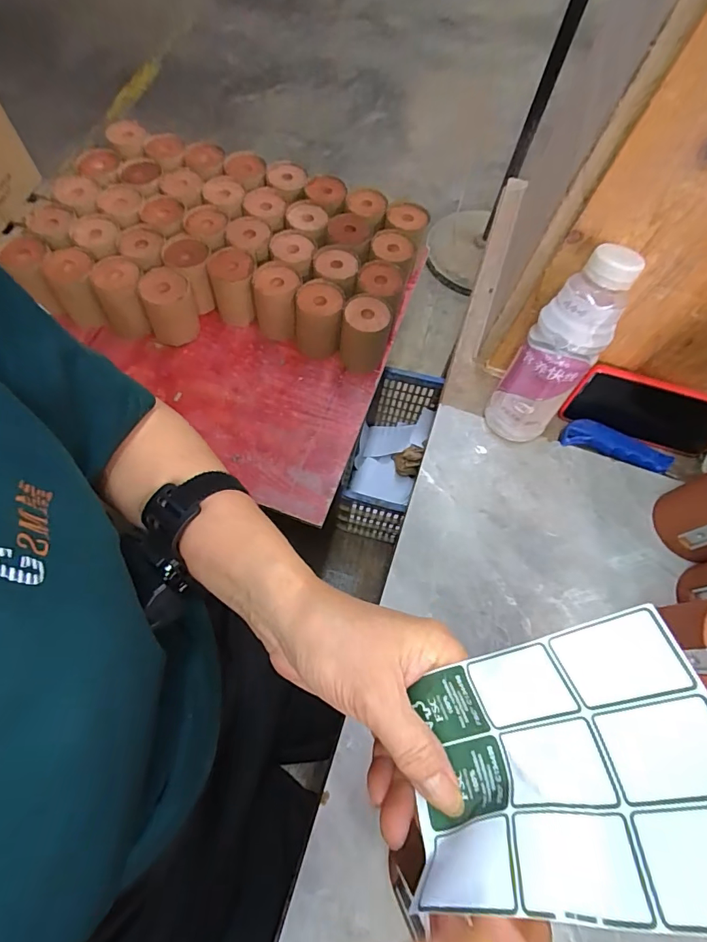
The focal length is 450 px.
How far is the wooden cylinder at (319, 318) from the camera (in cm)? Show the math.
Endpoints: (322, 279), (312, 357)
Physical size ~ 14.1 cm
Size in the image = sqrt((322 - 312)**2 + (357 - 279)**2) = 79 px
Depth = focal length * physical size / size in the image = 450 * 14.1 / 79 = 80.3 cm
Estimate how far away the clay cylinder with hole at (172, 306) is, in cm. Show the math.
Endpoints: (155, 267), (183, 346)
Physical size ~ 15.0 cm
Size in the image = sqrt((183 - 155)**2 + (346 - 267)**2) = 84 px
Depth = focal length * physical size / size in the image = 450 * 15.0 / 84 = 80.4 cm
